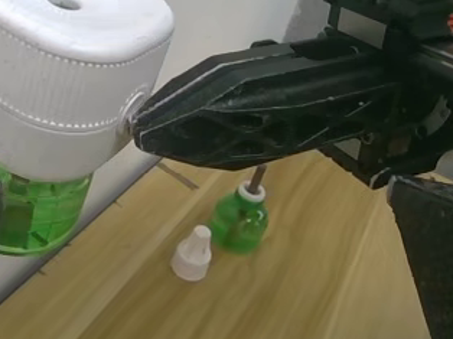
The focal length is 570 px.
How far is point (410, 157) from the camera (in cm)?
16.8
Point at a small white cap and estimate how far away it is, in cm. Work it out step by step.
Position in the image: (192, 254)
Edges: (185, 280), (203, 225)
Size in pixels = √((203 - 185)² + (280 - 225)²) = 58 px
Real size ≈ 4.1 cm
Distance = focal length · real size / size in pixels = 570 · 4.1 / 58 = 40.3 cm
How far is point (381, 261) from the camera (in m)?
0.47
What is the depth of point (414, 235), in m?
0.09
